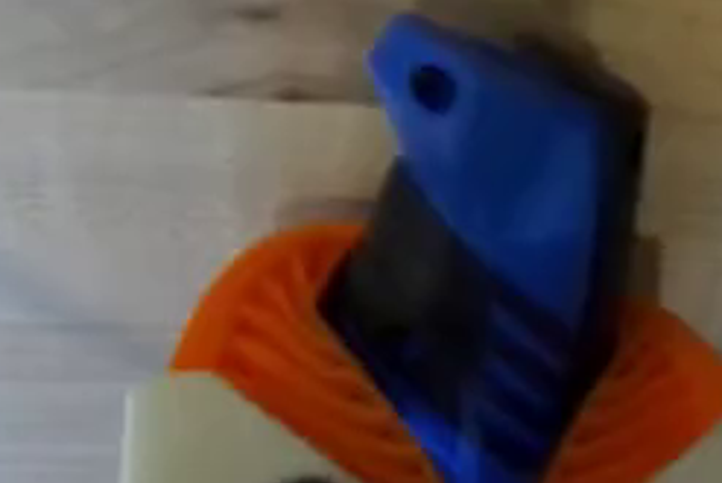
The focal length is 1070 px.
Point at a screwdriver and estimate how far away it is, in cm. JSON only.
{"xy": [513, 200], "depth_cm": 17.1}
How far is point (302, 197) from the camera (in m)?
0.19
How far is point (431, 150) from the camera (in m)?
0.17
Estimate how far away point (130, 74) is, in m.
0.18
